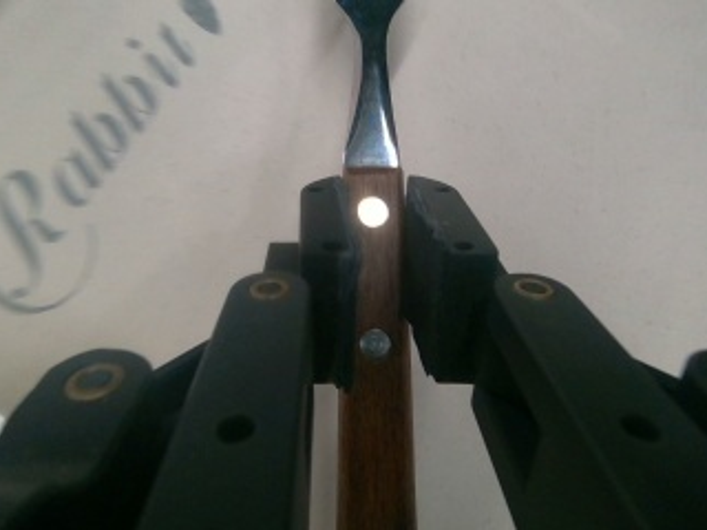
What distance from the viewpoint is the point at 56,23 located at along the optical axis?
0.128 meters

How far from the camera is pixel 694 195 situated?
6.01 inches

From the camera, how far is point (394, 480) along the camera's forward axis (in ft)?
0.307

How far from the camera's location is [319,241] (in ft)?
0.284

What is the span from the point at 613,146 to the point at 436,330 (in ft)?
0.343

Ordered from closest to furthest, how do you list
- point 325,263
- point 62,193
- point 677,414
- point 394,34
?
point 677,414 < point 325,263 < point 62,193 < point 394,34

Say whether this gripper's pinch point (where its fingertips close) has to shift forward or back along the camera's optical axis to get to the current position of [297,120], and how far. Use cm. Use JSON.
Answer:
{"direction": "forward", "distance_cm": 2.8}

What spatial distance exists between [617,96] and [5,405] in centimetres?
19.3

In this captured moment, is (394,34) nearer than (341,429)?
No

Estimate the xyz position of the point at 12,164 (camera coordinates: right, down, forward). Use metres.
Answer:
(-0.089, -0.026, 0.122)

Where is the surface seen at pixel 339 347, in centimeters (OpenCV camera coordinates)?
(-0.3, 1.5, 8.6)

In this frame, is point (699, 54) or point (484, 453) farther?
point (699, 54)

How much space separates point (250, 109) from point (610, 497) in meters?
0.122

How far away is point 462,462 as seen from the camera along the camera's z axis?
129mm

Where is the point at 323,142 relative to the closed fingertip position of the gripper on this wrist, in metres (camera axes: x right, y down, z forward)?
(-0.011, -0.030, 0.028)

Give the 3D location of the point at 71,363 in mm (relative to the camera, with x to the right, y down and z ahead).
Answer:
(-40, 14, 66)

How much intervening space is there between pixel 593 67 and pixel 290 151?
101 millimetres

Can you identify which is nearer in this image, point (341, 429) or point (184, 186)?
point (341, 429)

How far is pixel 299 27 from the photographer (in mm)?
139

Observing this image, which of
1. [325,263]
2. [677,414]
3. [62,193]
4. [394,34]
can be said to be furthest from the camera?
[394,34]

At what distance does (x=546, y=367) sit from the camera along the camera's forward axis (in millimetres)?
63

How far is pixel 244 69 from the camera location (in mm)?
135

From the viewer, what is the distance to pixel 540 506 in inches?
2.50

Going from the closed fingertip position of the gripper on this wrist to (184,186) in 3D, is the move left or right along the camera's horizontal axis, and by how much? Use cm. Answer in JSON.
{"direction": "left", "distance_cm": 4.8}

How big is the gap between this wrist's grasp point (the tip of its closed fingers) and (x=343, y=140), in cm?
4.3

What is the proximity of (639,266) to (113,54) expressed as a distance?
16.4 centimetres

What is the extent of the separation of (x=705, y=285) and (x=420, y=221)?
111 mm
